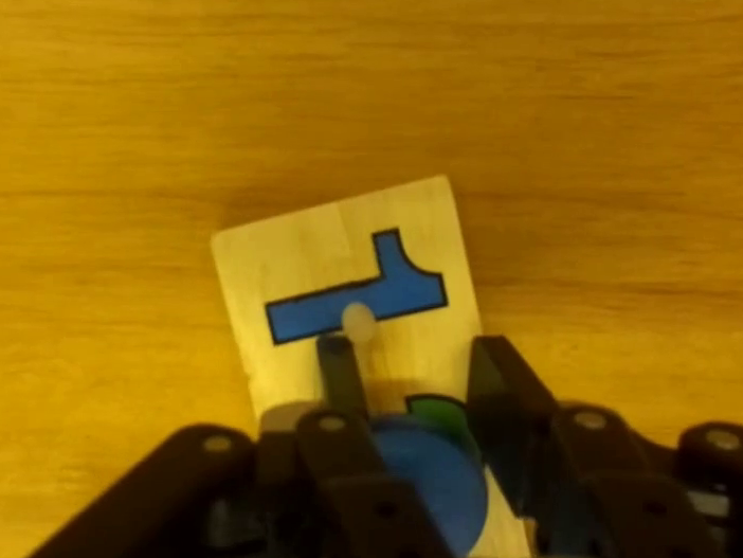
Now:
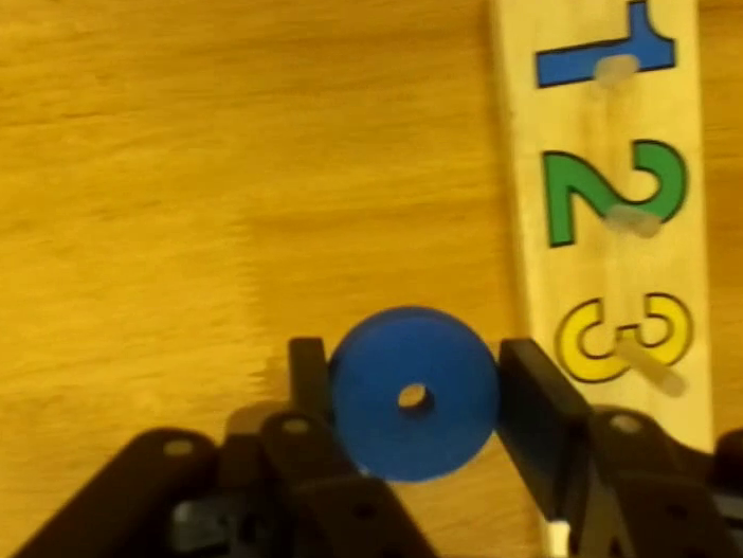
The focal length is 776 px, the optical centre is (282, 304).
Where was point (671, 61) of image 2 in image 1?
moved
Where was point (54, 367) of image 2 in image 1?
out of view
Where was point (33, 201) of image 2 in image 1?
out of view
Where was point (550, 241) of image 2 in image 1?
hidden
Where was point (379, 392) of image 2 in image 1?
moved
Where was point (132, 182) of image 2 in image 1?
out of view
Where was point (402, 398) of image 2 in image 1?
out of view
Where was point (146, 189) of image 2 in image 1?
out of view
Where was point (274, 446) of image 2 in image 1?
on the gripper
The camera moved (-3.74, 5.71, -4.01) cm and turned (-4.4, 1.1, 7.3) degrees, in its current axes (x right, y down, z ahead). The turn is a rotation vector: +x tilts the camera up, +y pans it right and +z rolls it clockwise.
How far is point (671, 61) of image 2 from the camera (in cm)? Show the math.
Match in image 1: it moved, so can't triangulate
Depth ≈ 21.6 cm
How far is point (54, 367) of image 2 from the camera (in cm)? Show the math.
Match in image 1: out of view, so can't triangulate
Depth ≈ 24.5 cm
